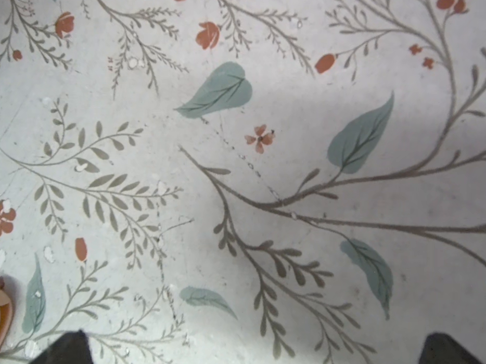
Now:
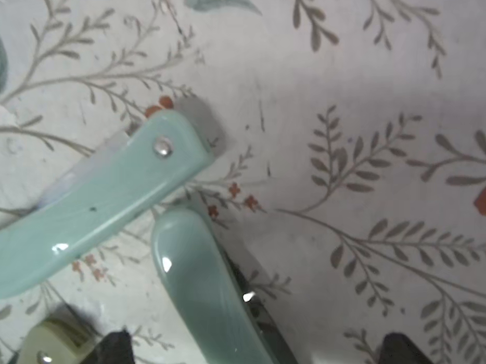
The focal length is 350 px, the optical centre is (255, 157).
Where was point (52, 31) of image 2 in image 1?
[81, 293]
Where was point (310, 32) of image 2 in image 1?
[273, 342]
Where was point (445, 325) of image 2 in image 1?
out of view
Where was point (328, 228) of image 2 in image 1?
out of view
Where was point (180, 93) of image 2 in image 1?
out of view
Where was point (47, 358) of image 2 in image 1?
out of view
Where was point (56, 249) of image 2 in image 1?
out of view
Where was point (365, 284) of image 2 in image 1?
out of view
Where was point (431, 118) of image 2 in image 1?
out of view
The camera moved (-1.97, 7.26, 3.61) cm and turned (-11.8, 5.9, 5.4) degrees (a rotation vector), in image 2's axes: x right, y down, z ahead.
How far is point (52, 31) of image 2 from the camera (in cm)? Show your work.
Match in image 1: (81, 293)
Lens distortion: small, but non-square pixels can throw off triangulation
Estimated depth ≈ 12.0 cm
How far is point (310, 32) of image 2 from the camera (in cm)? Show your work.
Match in image 1: (273, 342)
Lens distortion: small, but non-square pixels can throw off triangulation
Estimated depth ≈ 10.7 cm
